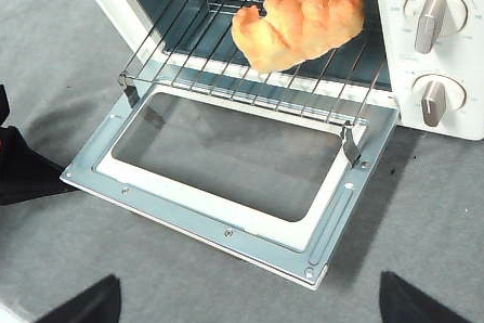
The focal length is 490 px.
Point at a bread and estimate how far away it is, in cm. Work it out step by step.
Location: (311, 21)
Edges: (238, 46), (362, 0)
Span in pixels = √((362 − 238)² + (46 − 0)²) = 132 px
Actual span ≈ 10.1 cm
Distance = focal length × actual span ÷ span in pixels = 490 × 10.1 ÷ 132 = 37.5 cm
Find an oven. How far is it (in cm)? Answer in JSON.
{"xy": [251, 162], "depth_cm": 47.5}
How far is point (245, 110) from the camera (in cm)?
47.2
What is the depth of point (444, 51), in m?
0.313
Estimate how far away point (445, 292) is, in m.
0.354
